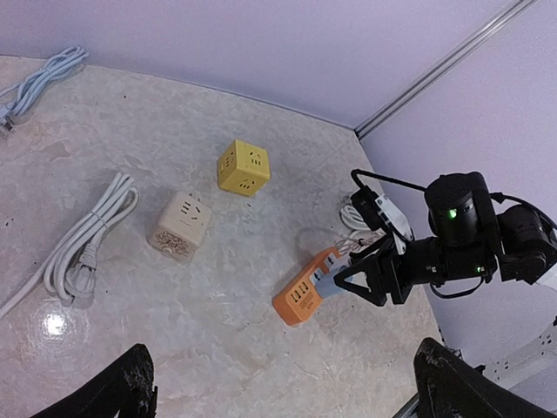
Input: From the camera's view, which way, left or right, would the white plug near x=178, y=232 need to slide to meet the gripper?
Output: Right.
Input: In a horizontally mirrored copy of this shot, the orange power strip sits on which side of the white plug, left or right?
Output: Left.
